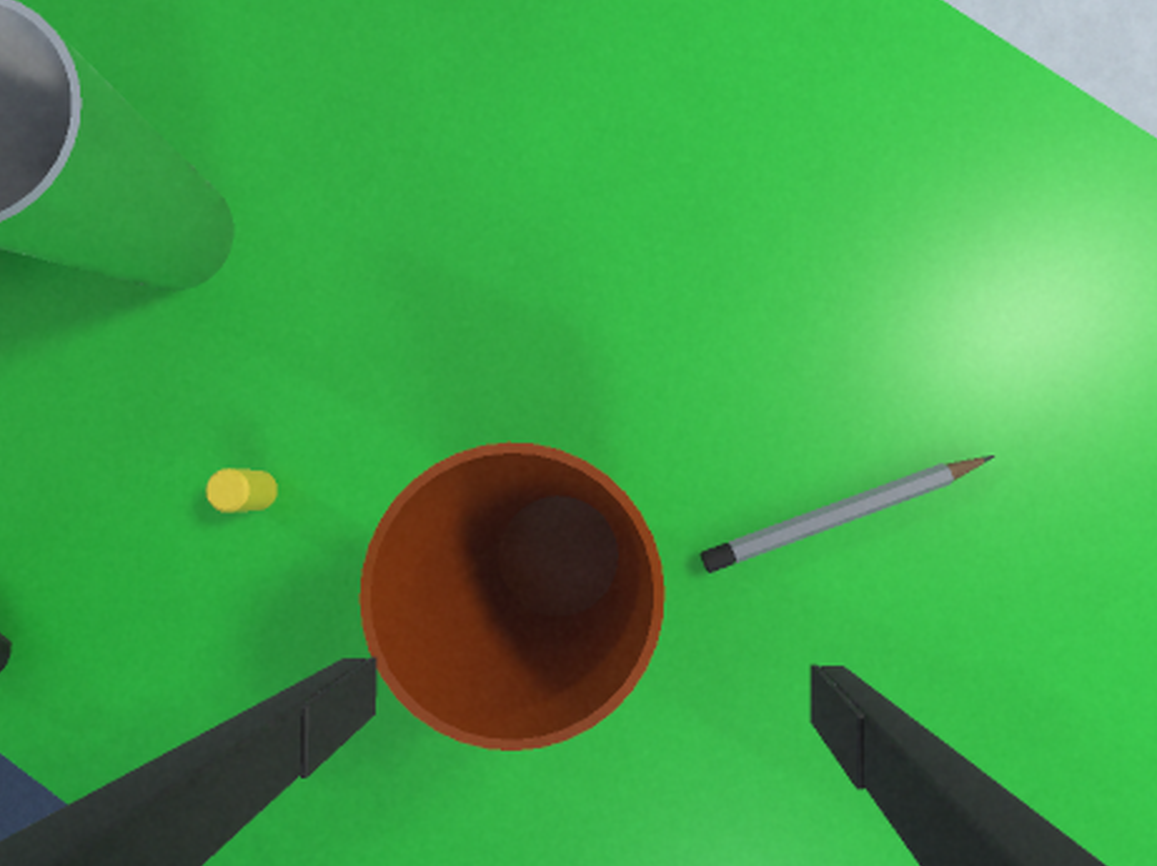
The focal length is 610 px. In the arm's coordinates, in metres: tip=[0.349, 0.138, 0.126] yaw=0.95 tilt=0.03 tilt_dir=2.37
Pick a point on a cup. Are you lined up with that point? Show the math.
Cup: at (512, 596)
Going straight down, the gripper lands at: (610, 603)
Offset right in the picture ≈ -0.045 m
Offset up in the picture ≈ -0.001 m
Picture right, in the arm's axes = (cos(yaw), sin(yaw)) = (cos(0.95), sin(0.95)) = (0.582, 0.813)
Picture up, in the arm's axes = (-sin(yaw), cos(yaw)) = (-0.813, 0.582)
Move = offset right × picture right + offset up × picture up = -0.045 × (0.582, 0.813) + (-0.001) × (-0.813, 0.582) = (-0.025, -0.037) m
New position = tip + move = (0.349, 0.138) + (-0.025, -0.037) = (0.324, 0.101) m
Distance to move = √((-0.025)² + (-0.037)²) = 0.045 m
Lined up (within 0.02 m)? 0.045 ≥ 0.02, so no
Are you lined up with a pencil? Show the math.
Pencil: at (837, 514)
Going straight down, the gripper lands at: (610, 603)
Offset right in the picture ≈ 0.097 m
Offset up in the picture ≈ 0.036 m
Picture right, in the arm's axes = (cos(yaw), sin(yaw)) = (cos(0.95), sin(0.95)) = (0.582, 0.813)
Picture up, in the arm's axes = (-sin(yaw), cos(yaw)) = (-0.813, 0.582)
Move = offset right × picture right + offset up × picture up = 0.097 × (0.582, 0.813) + 0.036 × (-0.813, 0.582) = (0.027, 0.100) m
New position = tip + move = (0.349, 0.138) + (0.027, 0.100) = (0.376, 0.238) m
Distance to move = √(0.027² + 0.100²) = 0.104 m
Lined up (within 0.02 m)? 0.104 ≥ 0.02, so no
